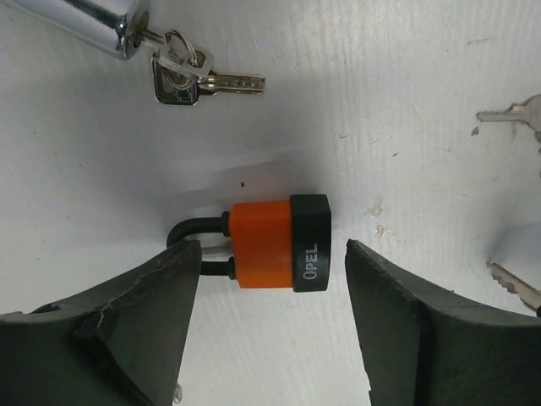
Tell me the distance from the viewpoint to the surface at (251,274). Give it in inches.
5.7 inches from the camera.
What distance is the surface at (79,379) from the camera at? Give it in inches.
It's 2.5 inches away.
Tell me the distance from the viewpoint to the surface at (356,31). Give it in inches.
Approximately 4.6 inches.
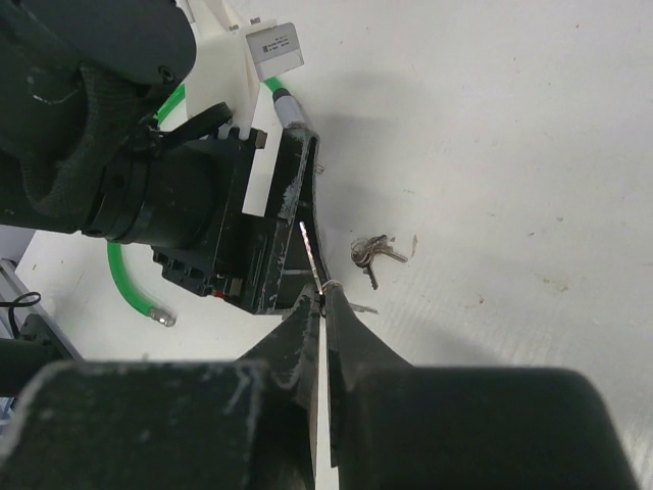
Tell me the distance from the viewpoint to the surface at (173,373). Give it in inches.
1.3 inches from the camera.
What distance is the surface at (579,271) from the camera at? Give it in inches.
It's 8.2 inches away.
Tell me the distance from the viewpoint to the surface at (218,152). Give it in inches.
Approximately 8.2 inches.
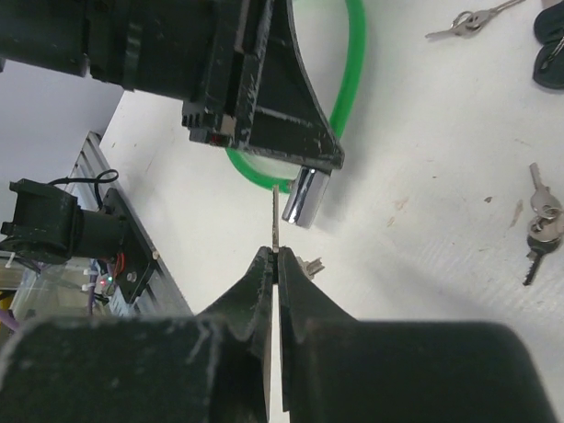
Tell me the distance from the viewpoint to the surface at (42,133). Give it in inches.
25.6 inches from the camera.
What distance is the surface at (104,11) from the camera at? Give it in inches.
It's 6.3 inches away.
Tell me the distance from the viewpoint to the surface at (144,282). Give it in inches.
Approximately 17.1 inches.
